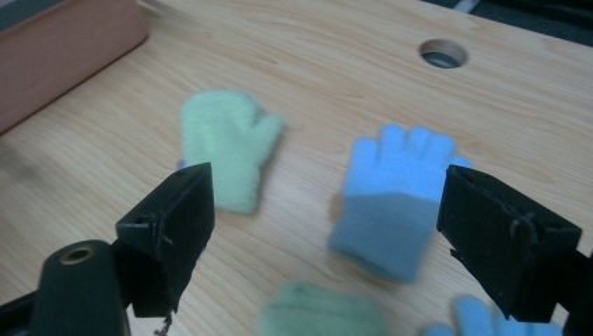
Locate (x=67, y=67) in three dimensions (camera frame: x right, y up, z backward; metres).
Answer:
(-0.221, 0.096, -0.292)

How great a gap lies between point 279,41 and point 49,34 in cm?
21.2

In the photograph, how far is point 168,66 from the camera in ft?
1.054

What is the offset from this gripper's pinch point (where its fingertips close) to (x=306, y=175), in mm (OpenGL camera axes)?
(0, 0, -128)

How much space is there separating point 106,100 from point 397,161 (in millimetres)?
278

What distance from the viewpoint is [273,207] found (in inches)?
8.90

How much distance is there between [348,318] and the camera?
0.160 m

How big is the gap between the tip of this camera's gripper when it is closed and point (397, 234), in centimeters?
10.5

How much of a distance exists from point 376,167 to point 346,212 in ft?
0.158

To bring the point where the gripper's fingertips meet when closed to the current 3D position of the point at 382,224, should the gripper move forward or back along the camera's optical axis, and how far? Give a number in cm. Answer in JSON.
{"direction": "forward", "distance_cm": 8.5}

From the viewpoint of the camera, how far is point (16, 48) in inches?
9.90

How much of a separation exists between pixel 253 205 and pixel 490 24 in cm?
33.6

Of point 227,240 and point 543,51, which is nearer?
point 227,240

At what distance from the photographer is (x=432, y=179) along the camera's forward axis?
0.722 feet

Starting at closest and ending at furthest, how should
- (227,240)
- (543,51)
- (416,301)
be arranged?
(416,301)
(227,240)
(543,51)

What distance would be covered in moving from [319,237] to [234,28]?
269 mm

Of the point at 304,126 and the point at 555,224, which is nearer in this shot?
the point at 555,224

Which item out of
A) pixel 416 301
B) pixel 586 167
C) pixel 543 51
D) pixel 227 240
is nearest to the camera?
pixel 416 301

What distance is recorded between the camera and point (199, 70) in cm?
31.6

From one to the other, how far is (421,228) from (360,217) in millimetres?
40

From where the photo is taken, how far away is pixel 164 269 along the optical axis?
0.213ft

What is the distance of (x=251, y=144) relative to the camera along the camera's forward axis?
0.769 ft

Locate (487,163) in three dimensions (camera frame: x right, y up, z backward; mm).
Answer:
(152, 4, -239)

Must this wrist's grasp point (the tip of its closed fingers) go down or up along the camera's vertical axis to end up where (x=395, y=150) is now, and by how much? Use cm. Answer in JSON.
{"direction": "up", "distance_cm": 2.0}

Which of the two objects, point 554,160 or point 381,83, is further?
point 381,83

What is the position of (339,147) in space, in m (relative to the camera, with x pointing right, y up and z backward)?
(0.036, 0.017, -0.254)

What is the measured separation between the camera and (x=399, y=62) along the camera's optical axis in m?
0.311
